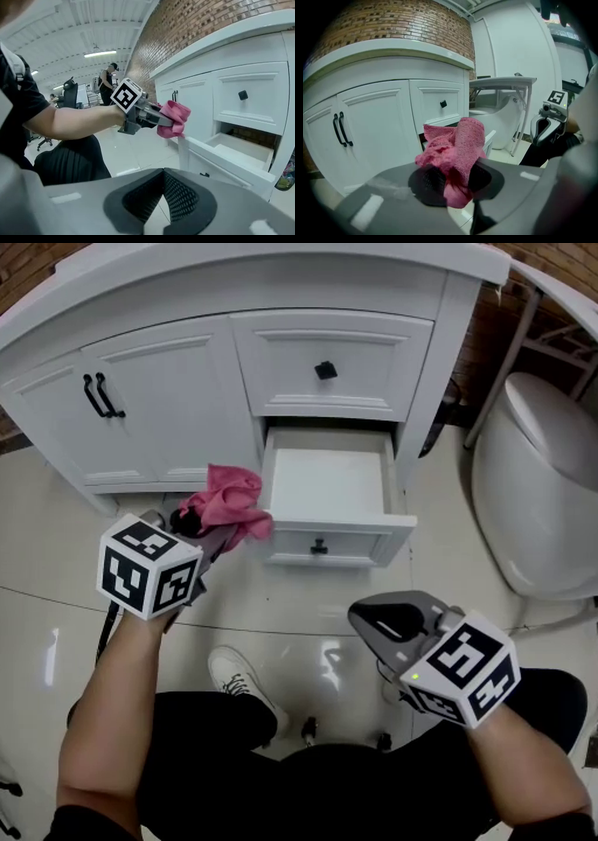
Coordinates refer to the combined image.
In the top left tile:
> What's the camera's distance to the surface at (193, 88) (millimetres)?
462 mm
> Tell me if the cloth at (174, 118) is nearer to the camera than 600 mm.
Yes
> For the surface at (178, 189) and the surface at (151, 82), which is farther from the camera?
The surface at (151, 82)
